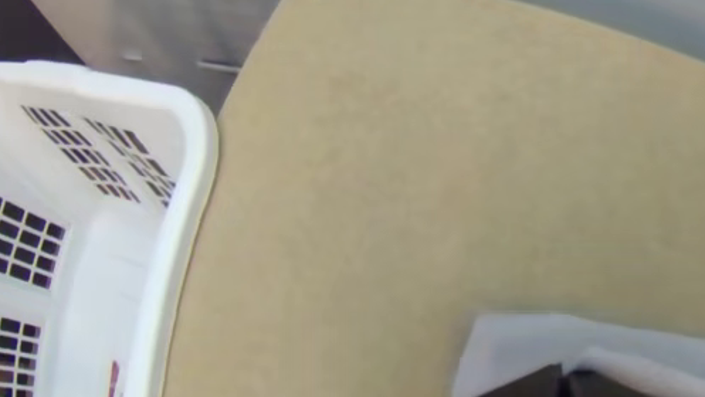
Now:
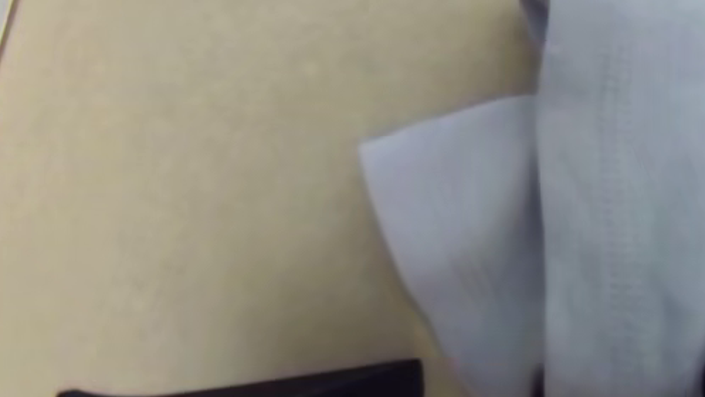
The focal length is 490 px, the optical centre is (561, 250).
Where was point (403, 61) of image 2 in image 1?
[507, 303]
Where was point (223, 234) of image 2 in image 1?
[401, 376]
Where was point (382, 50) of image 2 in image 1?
[496, 294]
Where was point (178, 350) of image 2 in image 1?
out of view
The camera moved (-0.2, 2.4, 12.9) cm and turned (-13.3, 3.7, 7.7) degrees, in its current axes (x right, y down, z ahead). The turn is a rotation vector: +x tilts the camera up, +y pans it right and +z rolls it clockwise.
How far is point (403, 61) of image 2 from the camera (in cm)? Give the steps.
Match in image 1: (507, 303)
Lens distortion: too large to triangulate
Depth by eye ≈ 11.8 cm
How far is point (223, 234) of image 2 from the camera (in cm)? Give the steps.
Match in image 1: (401, 376)
Lens distortion: too large to triangulate
Depth by eye ≈ 10.4 cm
